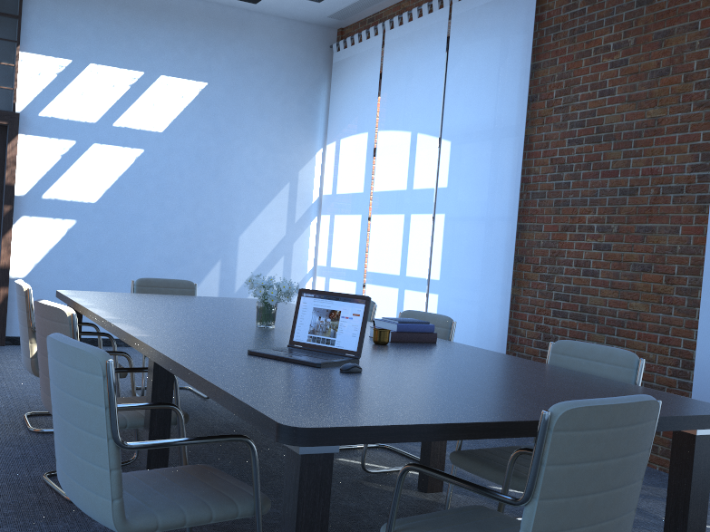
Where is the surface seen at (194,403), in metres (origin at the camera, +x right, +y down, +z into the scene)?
(-1.24, 1.07, 6.18)

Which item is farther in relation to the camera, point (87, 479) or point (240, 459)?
point (240, 459)

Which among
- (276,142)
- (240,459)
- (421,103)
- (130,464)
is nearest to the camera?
(130,464)

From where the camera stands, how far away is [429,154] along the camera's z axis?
7.83m

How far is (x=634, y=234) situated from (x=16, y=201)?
616cm

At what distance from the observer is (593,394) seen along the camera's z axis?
9.89 feet

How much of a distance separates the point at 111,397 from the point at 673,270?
4075 millimetres

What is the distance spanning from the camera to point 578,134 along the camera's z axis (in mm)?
6143

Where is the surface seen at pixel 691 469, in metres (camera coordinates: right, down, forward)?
(1.20, 0.72, 2.88)

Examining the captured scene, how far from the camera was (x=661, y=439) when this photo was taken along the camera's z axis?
208 inches

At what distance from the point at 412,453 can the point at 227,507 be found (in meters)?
2.68

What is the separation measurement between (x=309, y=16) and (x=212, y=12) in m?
1.14

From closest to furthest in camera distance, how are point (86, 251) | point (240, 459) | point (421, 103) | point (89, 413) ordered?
point (89, 413) < point (240, 459) < point (421, 103) < point (86, 251)

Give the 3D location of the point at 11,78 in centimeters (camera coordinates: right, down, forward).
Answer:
(-355, -194, 825)

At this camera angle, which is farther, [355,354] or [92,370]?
[355,354]

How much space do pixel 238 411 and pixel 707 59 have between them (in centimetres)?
419

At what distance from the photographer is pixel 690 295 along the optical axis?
5.16 metres

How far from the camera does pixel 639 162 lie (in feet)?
18.4

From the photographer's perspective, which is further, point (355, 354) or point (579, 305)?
point (579, 305)

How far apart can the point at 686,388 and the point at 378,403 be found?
3.37 metres

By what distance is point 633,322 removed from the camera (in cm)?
556

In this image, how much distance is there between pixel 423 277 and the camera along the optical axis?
25.5 feet

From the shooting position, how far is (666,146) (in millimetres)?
5412
